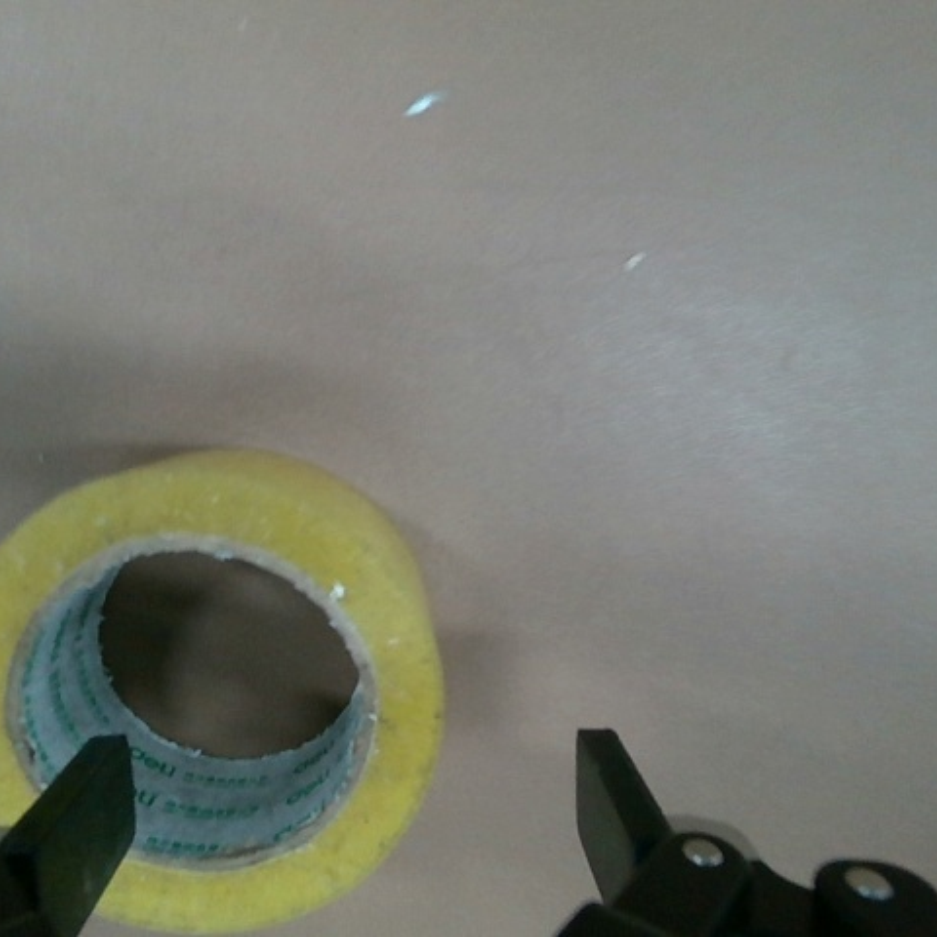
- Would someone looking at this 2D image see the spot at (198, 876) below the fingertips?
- Yes.
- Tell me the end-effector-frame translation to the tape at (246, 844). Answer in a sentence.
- It's 0.027 m to the left, 0.031 m down and 0.013 m forward.
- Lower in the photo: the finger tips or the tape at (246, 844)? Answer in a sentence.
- The tape at (246, 844) is lower in the photo.
